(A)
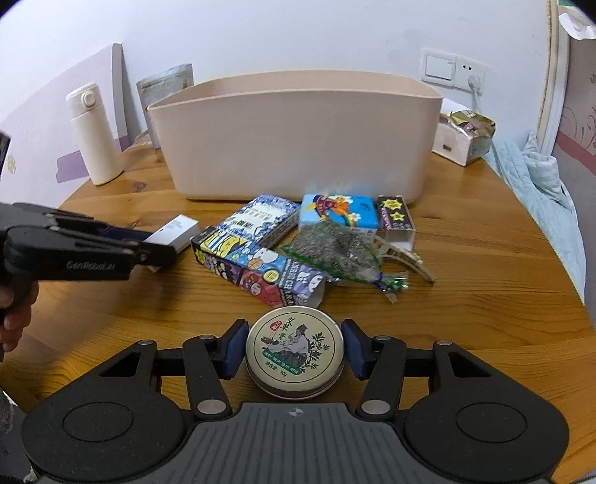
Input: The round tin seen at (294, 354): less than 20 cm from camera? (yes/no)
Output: yes
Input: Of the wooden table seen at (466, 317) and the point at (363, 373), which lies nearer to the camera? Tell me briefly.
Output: Should be the point at (363, 373).
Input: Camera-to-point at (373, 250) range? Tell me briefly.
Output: Looks like 20.1 cm.
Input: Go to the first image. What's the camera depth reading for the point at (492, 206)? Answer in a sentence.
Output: The point at (492, 206) sits about 27.2 cm away.
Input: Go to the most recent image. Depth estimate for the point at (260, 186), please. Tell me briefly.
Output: Maybe 26.6 cm.
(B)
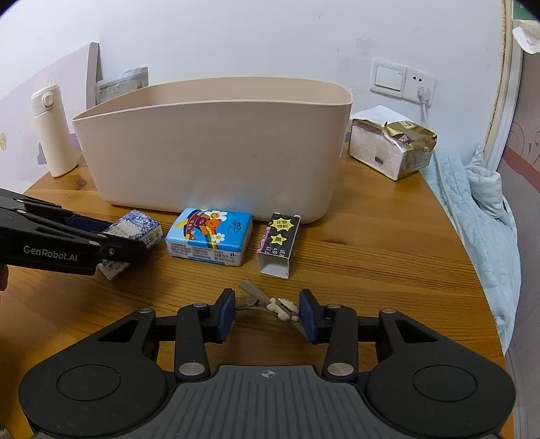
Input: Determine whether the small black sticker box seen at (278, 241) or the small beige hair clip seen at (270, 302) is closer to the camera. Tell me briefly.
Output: the small beige hair clip
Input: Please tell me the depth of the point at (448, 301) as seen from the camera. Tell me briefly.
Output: 17.3 cm or so.
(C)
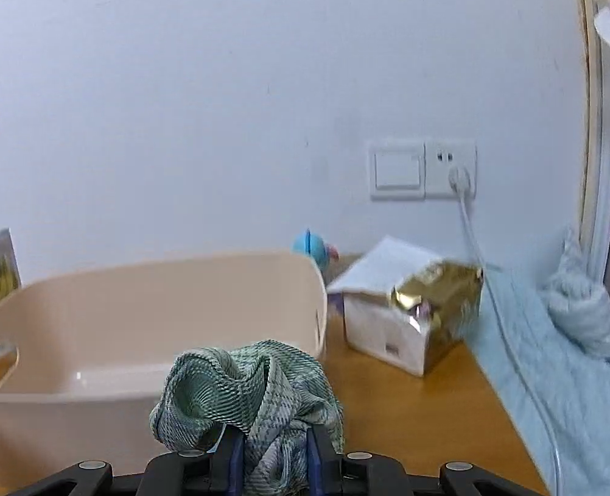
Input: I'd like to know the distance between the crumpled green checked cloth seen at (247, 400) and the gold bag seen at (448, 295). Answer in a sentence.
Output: It comes to 34.2 cm.
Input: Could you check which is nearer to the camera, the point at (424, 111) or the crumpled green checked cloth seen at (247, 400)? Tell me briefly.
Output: the crumpled green checked cloth seen at (247, 400)
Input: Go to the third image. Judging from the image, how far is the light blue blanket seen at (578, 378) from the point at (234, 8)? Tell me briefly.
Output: Roughly 65.6 cm.
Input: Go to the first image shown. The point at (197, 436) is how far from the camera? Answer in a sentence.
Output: It's roughly 4.6 cm from the lens.
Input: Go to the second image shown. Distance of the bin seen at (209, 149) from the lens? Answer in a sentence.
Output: The depth is 18.3 cm.
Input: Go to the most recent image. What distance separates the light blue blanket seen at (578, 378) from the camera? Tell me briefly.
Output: About 44.3 cm.
